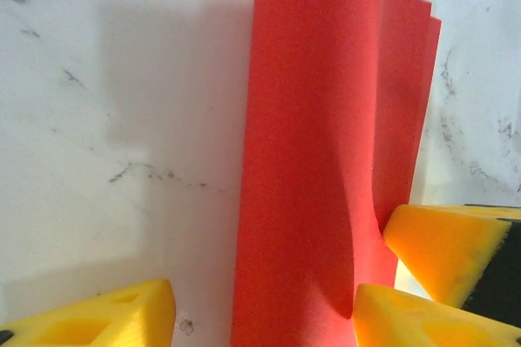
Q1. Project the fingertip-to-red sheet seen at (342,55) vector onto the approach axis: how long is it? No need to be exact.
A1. 1 in.

